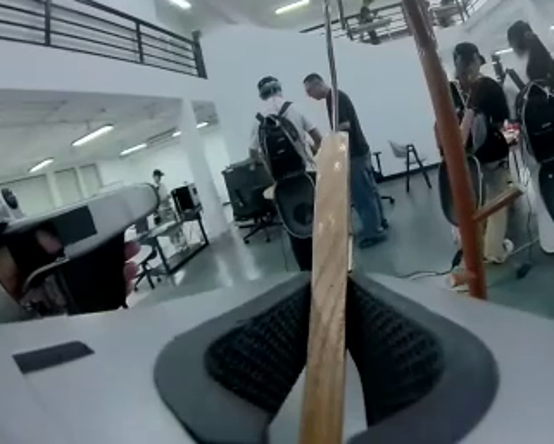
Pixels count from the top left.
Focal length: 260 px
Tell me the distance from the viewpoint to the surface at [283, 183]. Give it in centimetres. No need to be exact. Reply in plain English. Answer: The surface at [283, 183] sits 204 centimetres from the camera.
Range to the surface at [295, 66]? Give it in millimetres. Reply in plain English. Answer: The distance between the lens and the surface at [295, 66] is 4077 millimetres.
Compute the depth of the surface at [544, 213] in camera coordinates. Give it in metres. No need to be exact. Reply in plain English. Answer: From where the picture was taken, the surface at [544, 213] is about 1.25 metres away.
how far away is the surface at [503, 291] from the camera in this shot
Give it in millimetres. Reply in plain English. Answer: The surface at [503, 291] has a depth from the camera of 1350 millimetres.
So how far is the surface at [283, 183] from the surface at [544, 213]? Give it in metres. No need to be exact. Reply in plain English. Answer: The direct distance between the surface at [283, 183] and the surface at [544, 213] works out to 1.94 metres.
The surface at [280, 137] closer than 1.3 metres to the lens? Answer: No.
